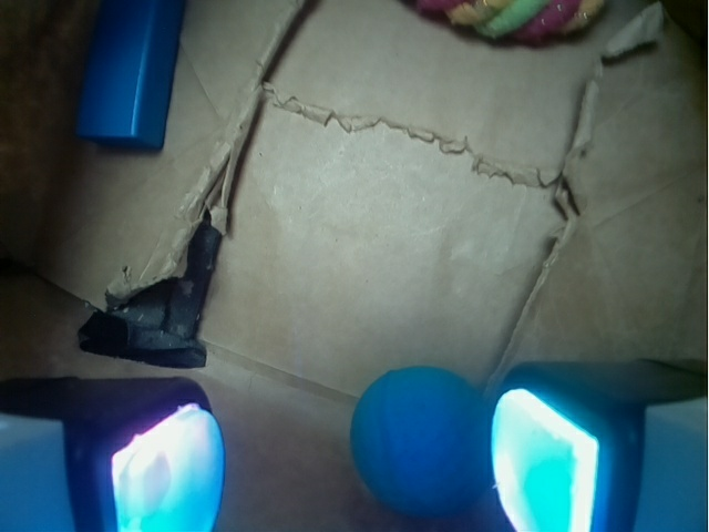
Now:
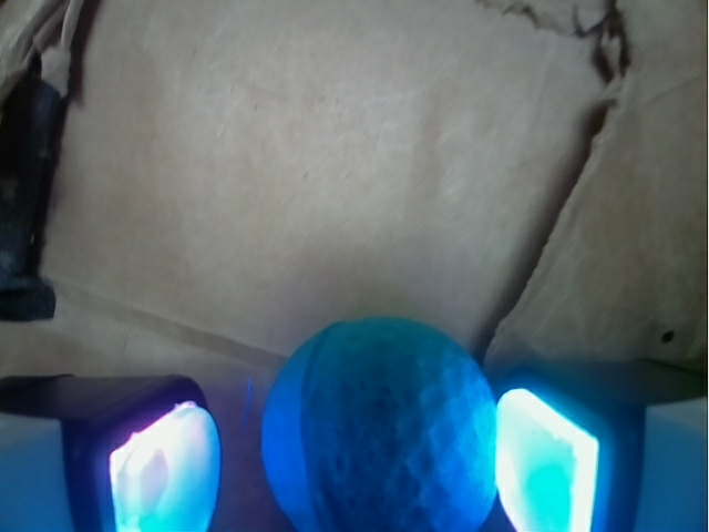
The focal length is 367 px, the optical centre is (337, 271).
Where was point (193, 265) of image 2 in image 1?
[296, 335]
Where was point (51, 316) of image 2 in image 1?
[204, 365]
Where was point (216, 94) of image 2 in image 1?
[313, 233]
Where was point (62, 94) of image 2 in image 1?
[223, 234]
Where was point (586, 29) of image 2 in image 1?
[546, 183]
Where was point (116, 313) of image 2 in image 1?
[246, 364]
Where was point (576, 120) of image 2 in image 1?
[543, 242]
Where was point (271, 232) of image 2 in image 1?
[345, 315]
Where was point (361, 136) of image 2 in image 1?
[401, 257]
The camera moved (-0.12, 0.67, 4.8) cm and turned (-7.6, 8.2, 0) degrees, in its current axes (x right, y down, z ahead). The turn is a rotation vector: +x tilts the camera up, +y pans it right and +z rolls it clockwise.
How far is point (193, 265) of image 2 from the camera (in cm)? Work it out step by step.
Same point in image 1: (296, 335)
Lens distortion: small
Corrected for the turn = (296, 335) rotated by (7.6, -8.2, 0) degrees = (242, 287)
Parallax in x = 242 - 193 = 49 px
Pixels from centre = 242 - 337 = -95 px
Depth = (focal length * move right - pixels from centre * move ahead) / parallax = (367 * (-0.12) - (-95) * 4.8) / 49 = (-44.04 - (-456)) / 49 = 411.96 / 49 = 8.4 cm
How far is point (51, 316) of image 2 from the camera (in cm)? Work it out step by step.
Same point in image 1: (204, 365)
Lens distortion: too large to triangulate
Depth by eye ~ 8.2 cm
